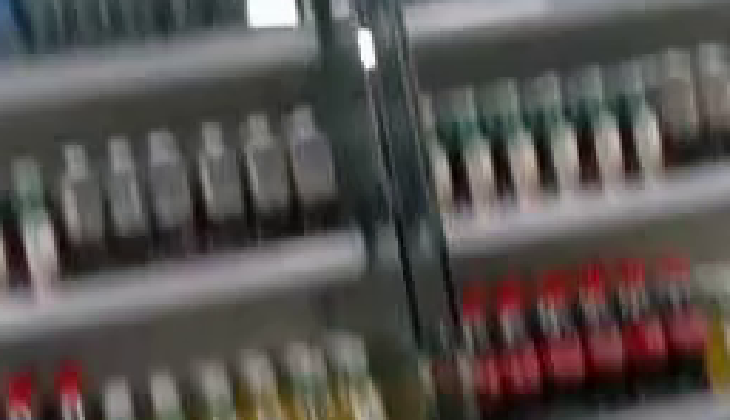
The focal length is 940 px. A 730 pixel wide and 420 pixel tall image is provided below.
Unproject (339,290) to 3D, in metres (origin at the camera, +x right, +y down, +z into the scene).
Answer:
(-0.039, 0.115, 1.327)

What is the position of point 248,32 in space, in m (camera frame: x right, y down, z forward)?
(-0.167, -0.247, 1.333)

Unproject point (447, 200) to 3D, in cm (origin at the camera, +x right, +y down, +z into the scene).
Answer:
(10.3, -1.1, 125.6)

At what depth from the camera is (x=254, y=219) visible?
4.137 ft

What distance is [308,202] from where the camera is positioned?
1276 millimetres

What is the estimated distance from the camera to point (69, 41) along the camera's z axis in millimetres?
1290

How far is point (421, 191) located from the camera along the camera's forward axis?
4.051 feet

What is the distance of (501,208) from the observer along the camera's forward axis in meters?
1.263

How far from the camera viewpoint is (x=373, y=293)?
1.278 metres

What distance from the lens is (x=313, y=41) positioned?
136.0 centimetres

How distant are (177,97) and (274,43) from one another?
0.518 ft

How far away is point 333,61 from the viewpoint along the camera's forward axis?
136.2 centimetres

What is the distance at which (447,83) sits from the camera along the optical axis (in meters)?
1.455
